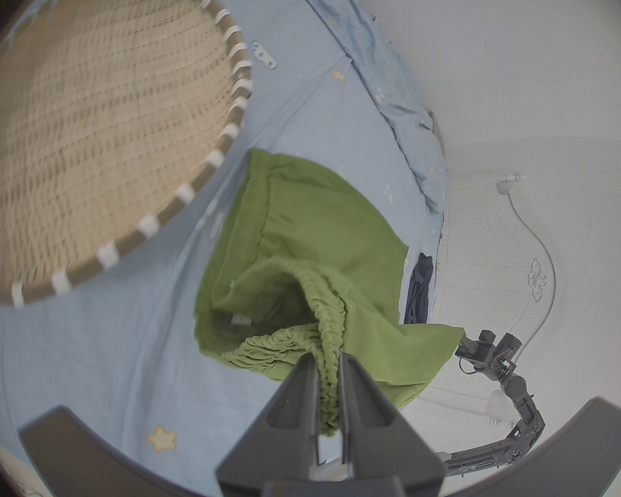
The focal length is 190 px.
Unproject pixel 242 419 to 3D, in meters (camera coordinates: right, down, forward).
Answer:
(-0.091, 0.215, 0.190)

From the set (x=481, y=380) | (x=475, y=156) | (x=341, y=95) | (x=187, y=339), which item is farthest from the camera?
(x=475, y=156)

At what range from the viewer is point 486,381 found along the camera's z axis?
0.552 m

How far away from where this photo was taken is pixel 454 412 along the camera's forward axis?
57.4 cm

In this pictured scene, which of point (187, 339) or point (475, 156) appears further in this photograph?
point (475, 156)

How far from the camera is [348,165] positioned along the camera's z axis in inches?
13.56

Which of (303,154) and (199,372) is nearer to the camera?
(199,372)

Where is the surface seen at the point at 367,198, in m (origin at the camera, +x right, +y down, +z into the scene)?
(0.119, -0.108, 0.392)

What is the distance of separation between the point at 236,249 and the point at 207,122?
0.403 ft

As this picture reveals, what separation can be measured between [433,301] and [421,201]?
1.812ft

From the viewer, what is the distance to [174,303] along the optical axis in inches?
6.11

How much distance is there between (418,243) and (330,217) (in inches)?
20.62

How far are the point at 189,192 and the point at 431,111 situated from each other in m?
1.789

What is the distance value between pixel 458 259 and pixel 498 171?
2.583ft

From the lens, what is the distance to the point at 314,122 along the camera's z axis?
0.279 meters

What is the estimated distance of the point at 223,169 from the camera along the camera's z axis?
0.185 meters

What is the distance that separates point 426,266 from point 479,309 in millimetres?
496

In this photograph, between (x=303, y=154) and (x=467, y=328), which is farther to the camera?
(x=467, y=328)

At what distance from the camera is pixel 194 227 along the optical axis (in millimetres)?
169

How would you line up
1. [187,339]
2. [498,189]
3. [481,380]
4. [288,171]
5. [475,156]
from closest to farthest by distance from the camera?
1. [187,339]
2. [288,171]
3. [481,380]
4. [498,189]
5. [475,156]

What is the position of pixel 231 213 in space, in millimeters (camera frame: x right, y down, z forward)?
(-81, -36, 190)

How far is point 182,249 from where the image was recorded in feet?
0.528

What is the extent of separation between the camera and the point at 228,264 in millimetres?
178
